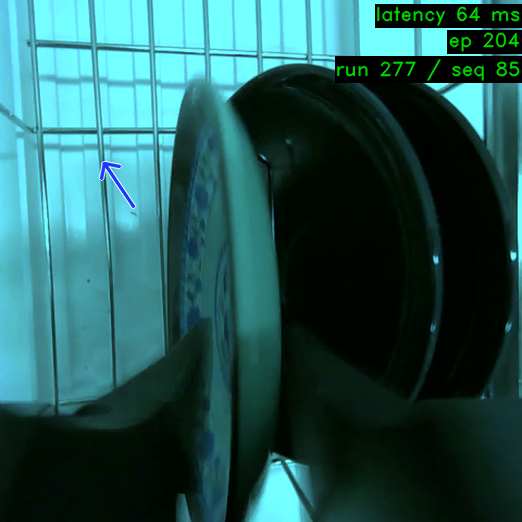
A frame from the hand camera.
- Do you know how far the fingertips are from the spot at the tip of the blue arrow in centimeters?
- around 13.5 centimeters
